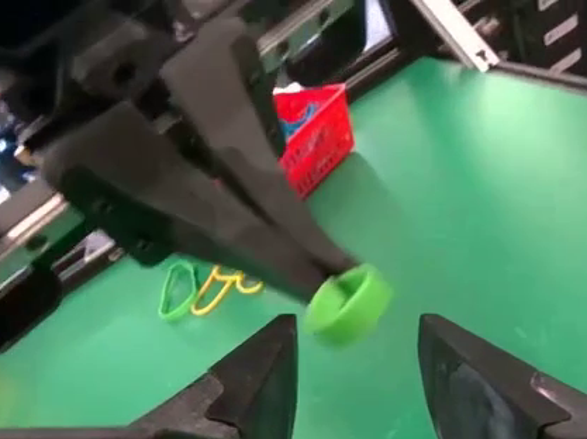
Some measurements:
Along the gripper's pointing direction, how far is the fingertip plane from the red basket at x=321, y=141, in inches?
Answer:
12.4 in
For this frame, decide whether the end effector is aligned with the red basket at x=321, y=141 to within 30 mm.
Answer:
yes
